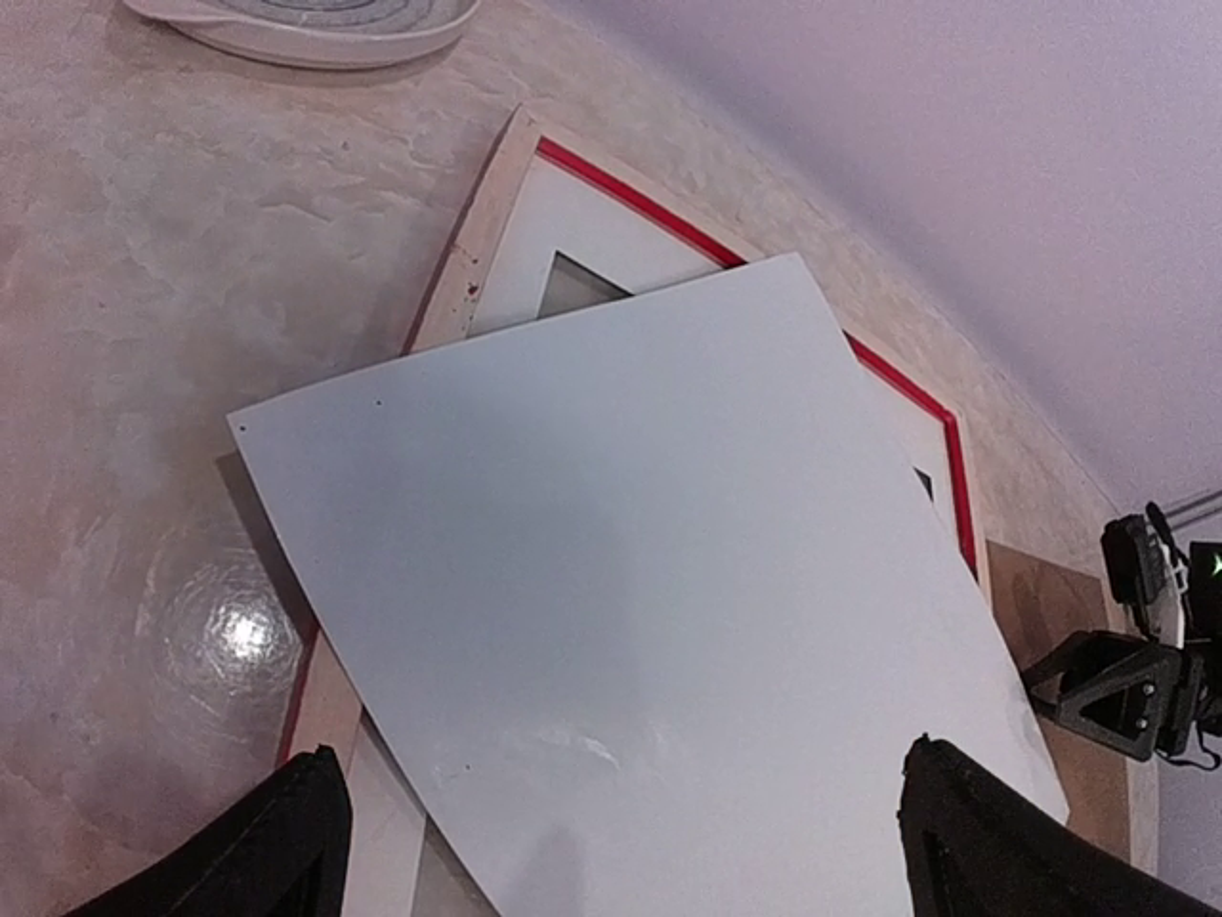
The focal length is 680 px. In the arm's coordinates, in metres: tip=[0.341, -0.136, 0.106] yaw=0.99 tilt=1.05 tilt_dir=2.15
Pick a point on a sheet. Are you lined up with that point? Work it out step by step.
Sheet: at (631, 575)
Where the gripper would land if lowered vertically: (422, 780)
Offset right in the image: about 0.063 m
Offset up in the image: about 0.066 m
Image right, in the arm's axes = (cos(yaw), sin(yaw)) = (cos(0.99), sin(0.99)) = (0.549, 0.836)
Image up, in the arm's axes = (-sin(yaw), cos(yaw)) = (-0.836, 0.549)
Move = offset right * image right + offset up * image up = 0.063 * (0.549, 0.836) + 0.066 * (-0.836, 0.549) = (-0.021, 0.089) m
New position = tip + move = (0.341, -0.136) + (-0.021, 0.089) = (0.320, -0.047) m
Distance to move = sqrt((-0.021)^2 + 0.089^2) = 0.091 m
Lined up (within 0.02 m)? 0.091 >= 0.02, so no
